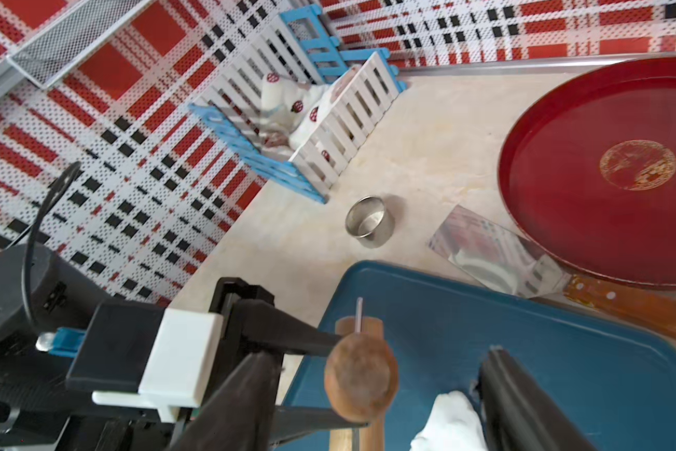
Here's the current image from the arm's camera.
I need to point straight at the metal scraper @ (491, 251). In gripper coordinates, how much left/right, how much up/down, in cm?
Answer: 14.5 centimeters to the right and 17.5 centimeters down
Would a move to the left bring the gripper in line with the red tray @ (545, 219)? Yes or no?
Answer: No
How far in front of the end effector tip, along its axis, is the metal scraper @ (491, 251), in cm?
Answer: 28.6 centimeters
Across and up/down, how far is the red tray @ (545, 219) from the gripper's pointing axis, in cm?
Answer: 20.5 centimeters to the right and 13.6 centimeters down
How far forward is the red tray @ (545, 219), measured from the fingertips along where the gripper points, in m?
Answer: 0.292 meters
